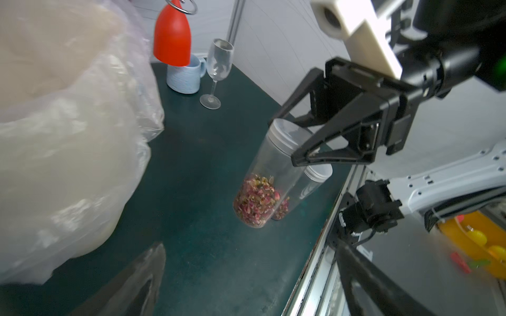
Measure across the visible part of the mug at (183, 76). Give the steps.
Real size ~ 12.5 cm
Endpoints: (177, 92), (193, 53)
Apparent size = sqrt((193 - 177)**2 + (92 - 53)**2) = 42 px
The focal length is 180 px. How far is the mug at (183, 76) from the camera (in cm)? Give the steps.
Depth = focal length * real size / apparent size = 180 * 12.5 / 42 = 53.6 cm
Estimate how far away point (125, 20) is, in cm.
19.3
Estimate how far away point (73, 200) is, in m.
0.122
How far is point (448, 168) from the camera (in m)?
0.332
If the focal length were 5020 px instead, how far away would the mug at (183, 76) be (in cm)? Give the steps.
Depth = focal length * real size / apparent size = 5020 * 12.5 / 42 = 1494.0 cm
